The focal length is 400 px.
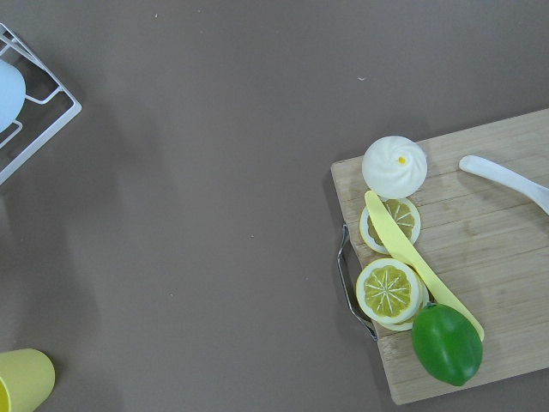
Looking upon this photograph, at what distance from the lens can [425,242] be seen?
385 mm

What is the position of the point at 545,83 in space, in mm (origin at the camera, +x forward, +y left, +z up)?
(410, -279, 129)

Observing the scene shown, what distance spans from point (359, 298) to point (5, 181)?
1.265ft

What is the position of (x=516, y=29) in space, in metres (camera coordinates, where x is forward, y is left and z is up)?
(0.418, -0.255, 0.188)

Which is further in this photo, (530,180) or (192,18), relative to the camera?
(192,18)

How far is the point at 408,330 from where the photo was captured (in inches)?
14.83

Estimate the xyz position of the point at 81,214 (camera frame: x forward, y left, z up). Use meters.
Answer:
(0.416, 0.202, -0.006)

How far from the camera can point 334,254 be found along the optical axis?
1.317 feet

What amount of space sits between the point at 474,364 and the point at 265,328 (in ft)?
0.615

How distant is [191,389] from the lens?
393 mm

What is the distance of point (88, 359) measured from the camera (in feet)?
1.313

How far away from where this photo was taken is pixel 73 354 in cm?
40.1

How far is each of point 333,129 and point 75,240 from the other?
29.1 cm

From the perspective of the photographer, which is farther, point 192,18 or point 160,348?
point 192,18

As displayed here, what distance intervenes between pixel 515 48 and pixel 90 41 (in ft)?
1.492

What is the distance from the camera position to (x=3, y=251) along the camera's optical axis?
0.416 meters

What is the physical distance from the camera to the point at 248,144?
0.417 m

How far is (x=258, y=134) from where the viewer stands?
417 millimetres

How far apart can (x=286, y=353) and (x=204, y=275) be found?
0.367 feet

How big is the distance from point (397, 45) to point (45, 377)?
48.7 cm
